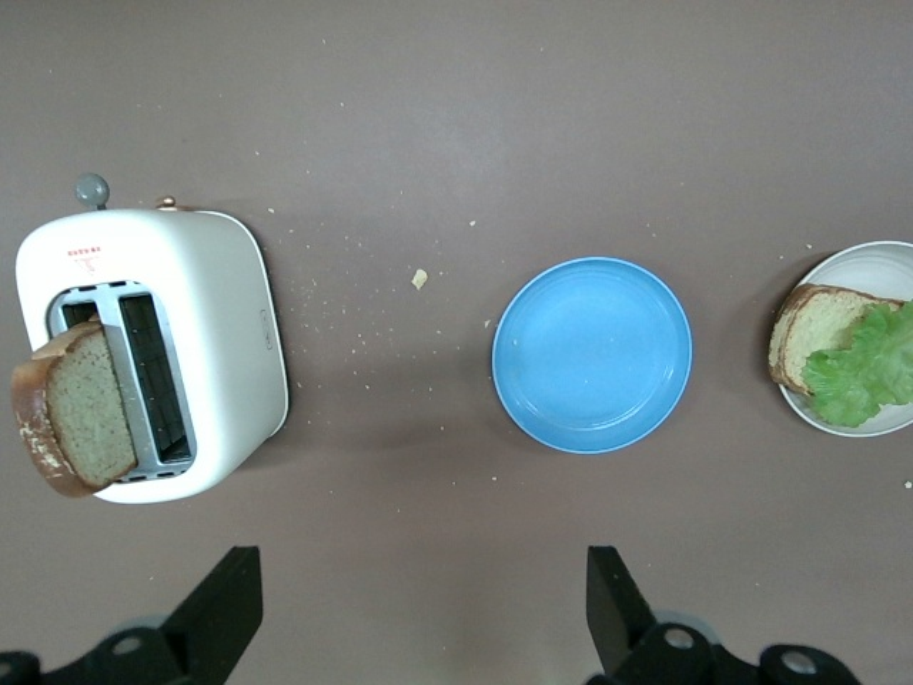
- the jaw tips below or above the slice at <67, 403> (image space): below
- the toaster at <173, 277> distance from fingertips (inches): 12.6
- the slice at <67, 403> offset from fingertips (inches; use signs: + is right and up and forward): (-9.6, +0.4, +7.5)
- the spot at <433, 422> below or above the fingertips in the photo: above
